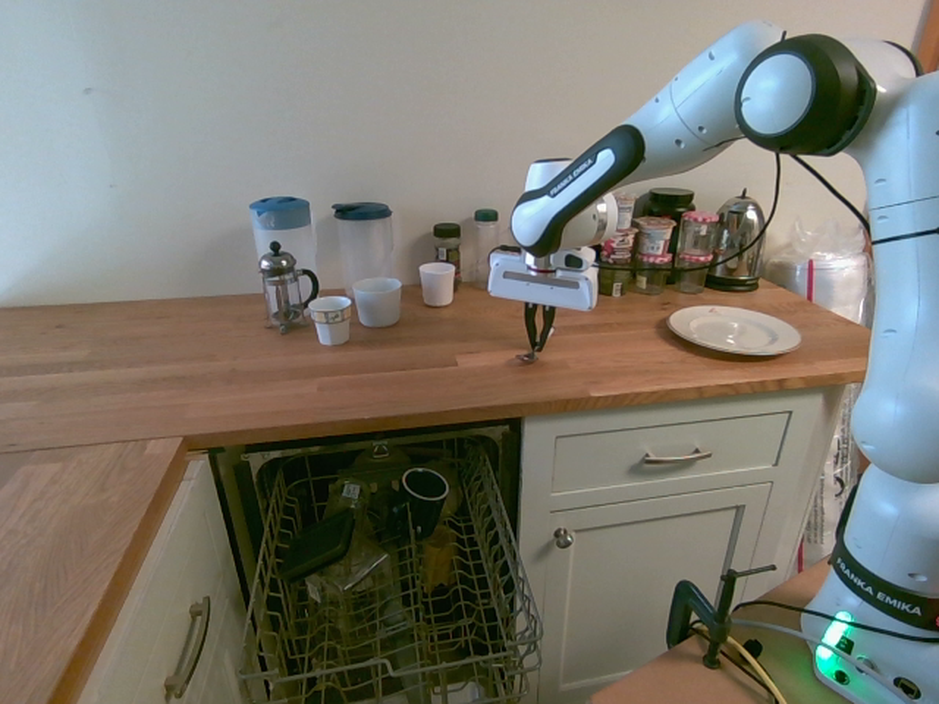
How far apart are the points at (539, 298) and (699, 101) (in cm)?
45.8
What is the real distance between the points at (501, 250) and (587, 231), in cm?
21.4
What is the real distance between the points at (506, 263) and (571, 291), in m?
0.126
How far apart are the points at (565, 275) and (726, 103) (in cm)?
41.0
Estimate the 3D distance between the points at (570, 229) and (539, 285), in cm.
20.0
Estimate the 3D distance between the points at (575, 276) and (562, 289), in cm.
3.8
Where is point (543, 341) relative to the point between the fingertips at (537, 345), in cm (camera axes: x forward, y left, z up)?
-2.2, -0.9, 0.8
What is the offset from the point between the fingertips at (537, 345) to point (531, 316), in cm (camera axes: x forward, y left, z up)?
-3.4, 1.5, 5.4
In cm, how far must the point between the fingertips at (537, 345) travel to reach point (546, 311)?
7.9
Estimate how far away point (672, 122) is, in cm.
70.5
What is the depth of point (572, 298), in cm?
104.3
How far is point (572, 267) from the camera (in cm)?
100.4
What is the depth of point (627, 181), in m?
0.763
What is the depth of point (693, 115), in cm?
68.3
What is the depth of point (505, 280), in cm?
107.9
